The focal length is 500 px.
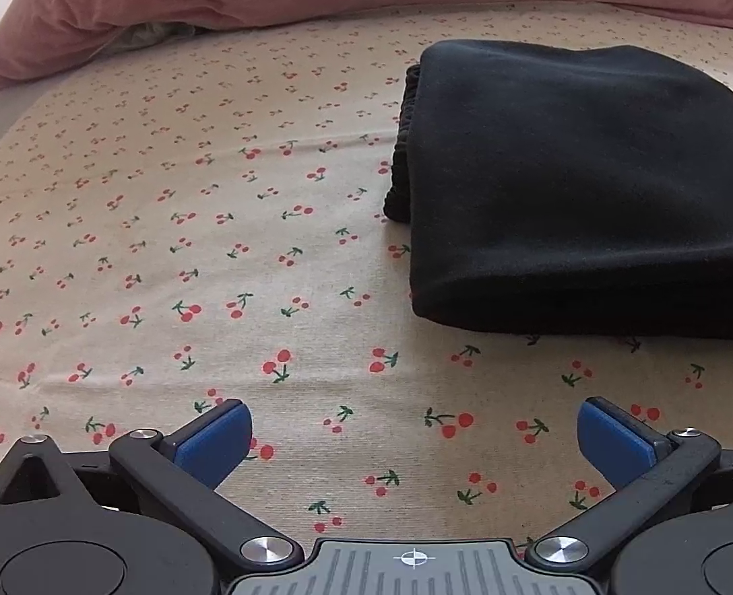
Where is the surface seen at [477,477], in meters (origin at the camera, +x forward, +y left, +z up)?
(0.169, -0.039, -0.065)

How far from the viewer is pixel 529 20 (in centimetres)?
51.5

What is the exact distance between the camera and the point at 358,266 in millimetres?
252

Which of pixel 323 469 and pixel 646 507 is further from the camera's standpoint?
pixel 323 469

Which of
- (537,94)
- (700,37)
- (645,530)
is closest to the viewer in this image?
(645,530)

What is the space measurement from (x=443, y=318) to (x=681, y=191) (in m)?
0.122

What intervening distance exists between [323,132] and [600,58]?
0.207 m

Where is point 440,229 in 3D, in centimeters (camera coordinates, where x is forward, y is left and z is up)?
(18.9, -2.8, 2.6)

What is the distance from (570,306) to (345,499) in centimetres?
10.8

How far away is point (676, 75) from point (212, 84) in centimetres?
41.6

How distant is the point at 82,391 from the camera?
217 mm

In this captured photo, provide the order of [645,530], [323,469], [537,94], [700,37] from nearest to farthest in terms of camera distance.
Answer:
[645,530]
[323,469]
[537,94]
[700,37]

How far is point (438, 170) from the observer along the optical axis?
8.04 inches

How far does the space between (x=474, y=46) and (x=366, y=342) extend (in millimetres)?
200

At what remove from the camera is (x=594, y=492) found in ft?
0.512

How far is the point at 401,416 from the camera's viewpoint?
0.625ft

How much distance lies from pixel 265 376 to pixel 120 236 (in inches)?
6.47

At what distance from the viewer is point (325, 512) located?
16.8 centimetres

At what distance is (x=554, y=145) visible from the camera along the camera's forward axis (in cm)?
20.7

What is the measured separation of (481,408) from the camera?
18.8 centimetres

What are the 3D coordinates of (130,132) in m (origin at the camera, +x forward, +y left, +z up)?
(0.417, 0.224, 0.151)

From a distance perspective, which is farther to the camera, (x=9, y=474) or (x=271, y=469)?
(x=271, y=469)

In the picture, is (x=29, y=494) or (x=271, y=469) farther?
(x=271, y=469)
